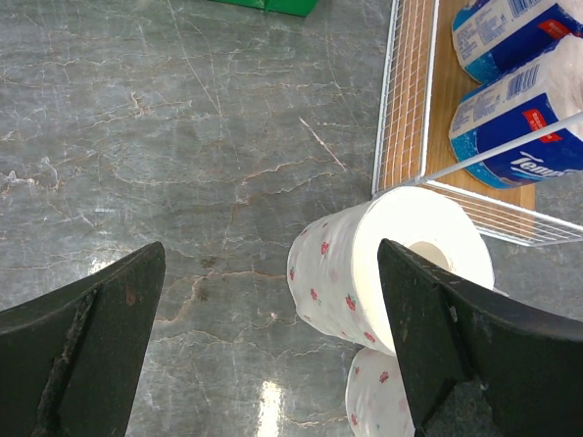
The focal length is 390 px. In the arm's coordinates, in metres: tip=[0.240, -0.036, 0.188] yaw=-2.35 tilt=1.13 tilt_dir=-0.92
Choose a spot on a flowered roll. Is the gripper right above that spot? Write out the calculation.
Flowered roll: pixel (338, 270)
Going straight down, the gripper lands at: (212, 273)
Gap right in the image ≈ 0.067 m
Gap up in the image ≈ -0.003 m
Image right, in the arm's axes = (cos(yaw), sin(yaw)) = (cos(-2.35), sin(-2.35)) = (-0.703, -0.711)
Image up, in the arm's axes = (-sin(yaw), cos(yaw)) = (0.711, -0.703)
Move = gap right × image right + gap up × image up = 0.067 × (-0.703, -0.711) + (-0.003) × (0.711, -0.703) = (-0.049, -0.046) m
New position = tip + move = (0.240, -0.036) + (-0.049, -0.046) = (0.191, -0.082) m
Length of the move = √((-0.049)² + (-0.046)²) = 0.067 m
Lined up (within 0.02 m)? 0.067 ≥ 0.02, so no
